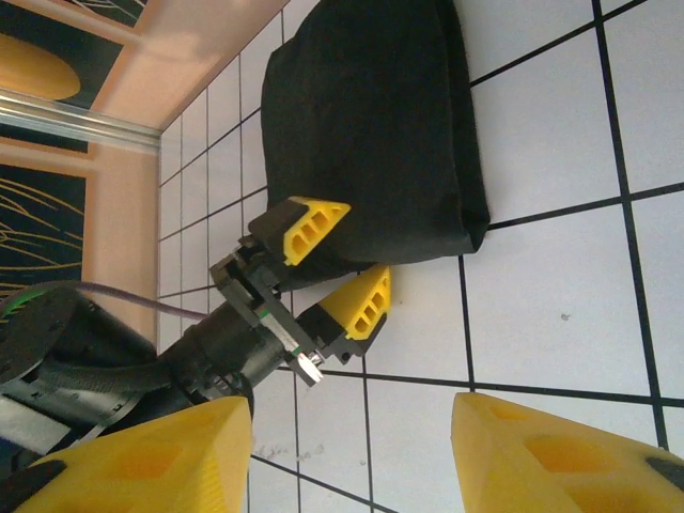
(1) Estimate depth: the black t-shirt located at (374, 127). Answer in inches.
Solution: Somewhere near 11.5 inches.
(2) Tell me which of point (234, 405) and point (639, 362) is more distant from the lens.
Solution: Point (639, 362) is farther.
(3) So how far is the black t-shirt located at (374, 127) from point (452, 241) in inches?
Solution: I'd say 3.9 inches.
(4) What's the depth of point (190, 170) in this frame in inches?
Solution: Looks like 25.7 inches.
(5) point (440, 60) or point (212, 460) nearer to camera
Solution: It looks like point (212, 460) is nearer.
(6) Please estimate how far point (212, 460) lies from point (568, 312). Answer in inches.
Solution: The distance is about 8.6 inches.
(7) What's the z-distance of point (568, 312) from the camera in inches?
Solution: It's 9.1 inches away.
